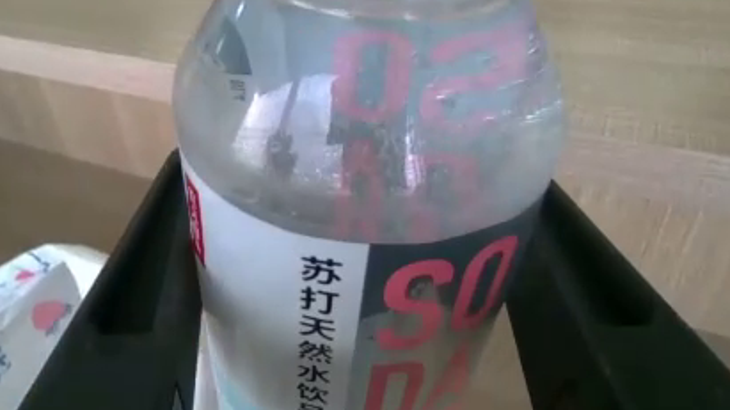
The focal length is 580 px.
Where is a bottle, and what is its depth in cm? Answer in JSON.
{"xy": [368, 103], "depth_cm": 7.2}
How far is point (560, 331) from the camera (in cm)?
8.6
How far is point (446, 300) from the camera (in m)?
0.09
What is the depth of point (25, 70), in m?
0.37
